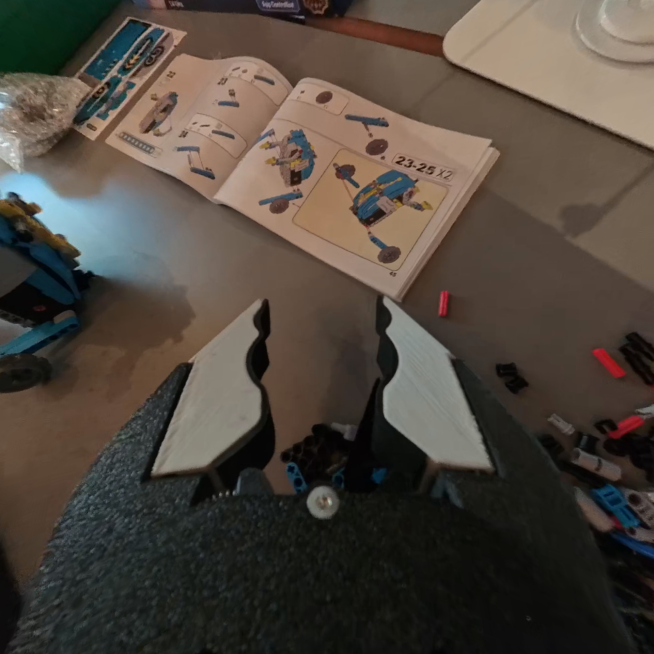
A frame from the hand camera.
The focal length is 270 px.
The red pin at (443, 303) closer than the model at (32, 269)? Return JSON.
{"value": true}

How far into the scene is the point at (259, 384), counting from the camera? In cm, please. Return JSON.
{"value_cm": 8}

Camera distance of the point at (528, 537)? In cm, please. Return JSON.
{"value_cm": 5}

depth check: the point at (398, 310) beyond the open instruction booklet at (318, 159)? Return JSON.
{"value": false}

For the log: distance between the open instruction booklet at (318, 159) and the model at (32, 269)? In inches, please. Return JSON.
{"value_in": 9}

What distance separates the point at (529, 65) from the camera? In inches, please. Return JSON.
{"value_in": 8}

